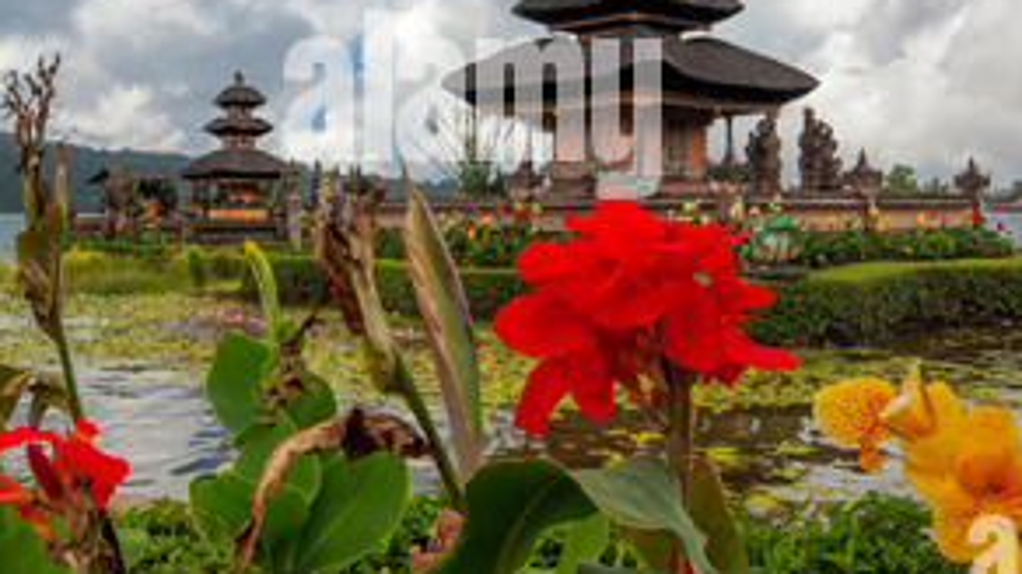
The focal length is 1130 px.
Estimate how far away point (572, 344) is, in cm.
50.2
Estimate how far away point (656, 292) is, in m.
0.493
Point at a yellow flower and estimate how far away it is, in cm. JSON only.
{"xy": [943, 453], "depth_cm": 48.8}
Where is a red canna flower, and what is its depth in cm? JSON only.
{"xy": [628, 309], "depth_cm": 49.1}
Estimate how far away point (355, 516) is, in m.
0.555
